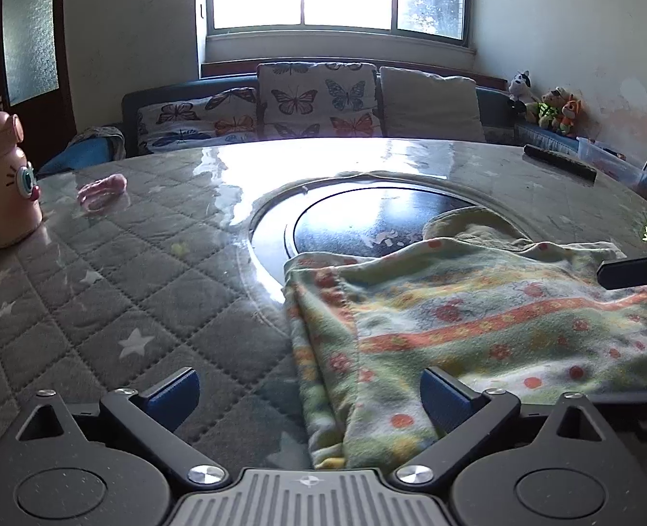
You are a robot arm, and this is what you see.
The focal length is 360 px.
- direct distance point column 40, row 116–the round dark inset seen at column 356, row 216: 251.2 centimetres.
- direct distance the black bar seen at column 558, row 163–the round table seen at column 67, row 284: 79.8 centimetres.
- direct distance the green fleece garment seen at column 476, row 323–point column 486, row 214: 15.5 centimetres.
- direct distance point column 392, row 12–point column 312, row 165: 267.8 centimetres.
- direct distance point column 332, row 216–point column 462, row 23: 309.2 centimetres.
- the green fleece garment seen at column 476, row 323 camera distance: 18.7 centimetres.
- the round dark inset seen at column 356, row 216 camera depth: 34.4 centimetres.
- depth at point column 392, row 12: 229.9 centimetres.
